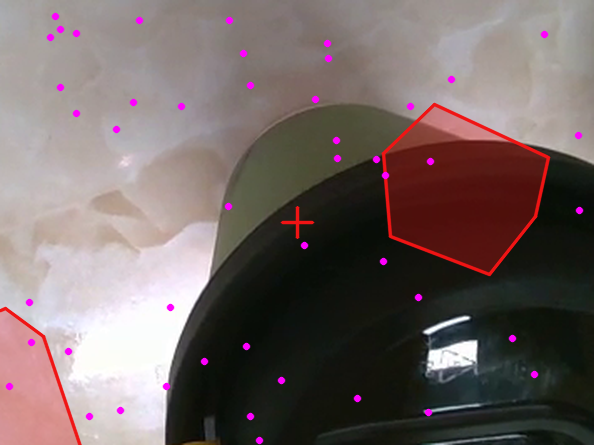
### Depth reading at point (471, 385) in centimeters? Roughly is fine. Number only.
9

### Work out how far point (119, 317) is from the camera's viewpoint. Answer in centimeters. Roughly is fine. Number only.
20

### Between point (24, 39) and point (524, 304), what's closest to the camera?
point (524, 304)

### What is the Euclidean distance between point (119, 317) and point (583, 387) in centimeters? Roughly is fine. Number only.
15

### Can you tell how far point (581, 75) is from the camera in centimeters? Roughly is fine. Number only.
21

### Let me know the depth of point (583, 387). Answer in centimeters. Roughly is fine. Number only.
9

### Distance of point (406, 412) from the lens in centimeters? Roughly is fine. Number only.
9

